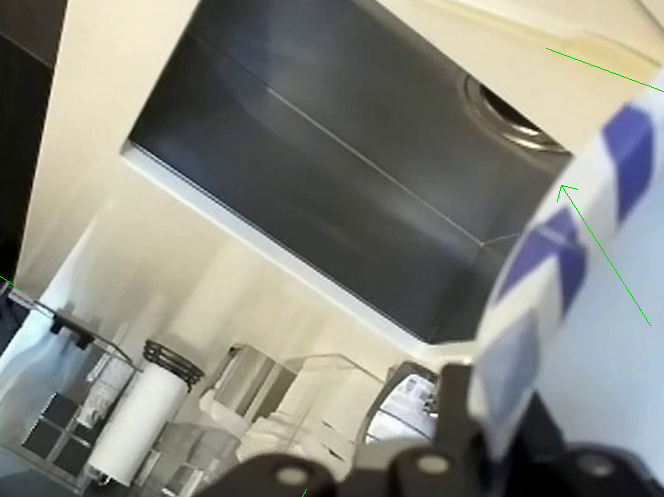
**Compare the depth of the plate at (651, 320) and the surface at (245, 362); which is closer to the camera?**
The plate at (651, 320)

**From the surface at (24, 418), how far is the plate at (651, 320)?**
304 cm

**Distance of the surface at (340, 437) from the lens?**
130 cm

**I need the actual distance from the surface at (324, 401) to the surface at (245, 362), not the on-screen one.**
36 cm

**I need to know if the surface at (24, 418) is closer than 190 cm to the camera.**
Nope

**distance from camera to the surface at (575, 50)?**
46 cm

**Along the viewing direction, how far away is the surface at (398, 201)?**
115 cm

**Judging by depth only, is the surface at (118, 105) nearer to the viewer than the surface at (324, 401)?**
Yep

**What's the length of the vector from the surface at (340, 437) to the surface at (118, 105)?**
63 cm

